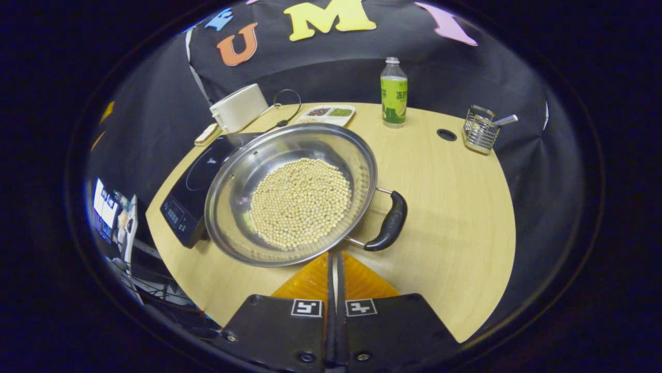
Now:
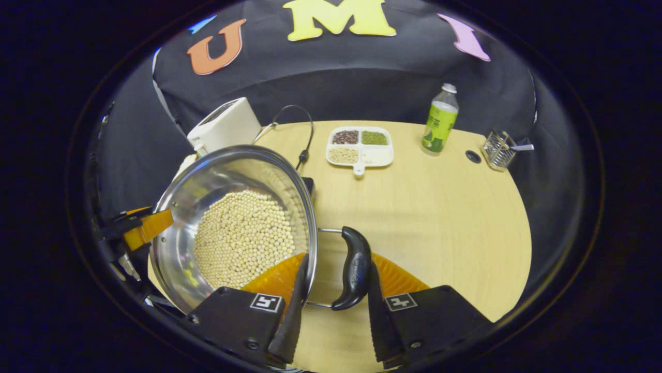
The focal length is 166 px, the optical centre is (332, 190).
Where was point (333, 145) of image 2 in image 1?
[305, 116]
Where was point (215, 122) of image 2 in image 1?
[228, 99]
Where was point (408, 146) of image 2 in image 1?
[370, 120]
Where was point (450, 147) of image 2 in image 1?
[416, 123]
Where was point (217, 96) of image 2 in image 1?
[241, 82]
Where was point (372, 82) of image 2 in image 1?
[358, 71]
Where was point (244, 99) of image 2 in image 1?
[255, 85]
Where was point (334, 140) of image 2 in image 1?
[308, 113]
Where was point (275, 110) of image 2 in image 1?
[283, 95]
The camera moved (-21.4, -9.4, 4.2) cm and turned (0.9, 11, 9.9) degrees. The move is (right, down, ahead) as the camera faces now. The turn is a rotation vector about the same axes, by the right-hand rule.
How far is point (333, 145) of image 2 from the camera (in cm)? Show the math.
Match in image 1: (305, 116)
Lens distortion: too large to triangulate
Depth ~ 39.1 cm
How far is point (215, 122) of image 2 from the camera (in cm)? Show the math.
Match in image 1: (228, 99)
Lens distortion: too large to triangulate
Depth ~ 29.4 cm
